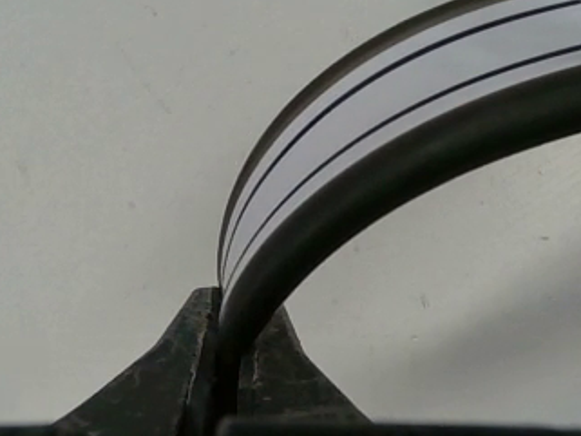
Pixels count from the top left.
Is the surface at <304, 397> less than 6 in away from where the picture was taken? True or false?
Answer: True.
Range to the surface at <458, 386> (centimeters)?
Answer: 36.1 cm.
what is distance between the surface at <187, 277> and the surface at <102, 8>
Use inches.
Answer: 7.3 in.
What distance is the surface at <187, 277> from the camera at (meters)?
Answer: 0.426 m.
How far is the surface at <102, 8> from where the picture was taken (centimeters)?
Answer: 45.9 cm.
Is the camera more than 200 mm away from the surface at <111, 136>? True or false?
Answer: True.
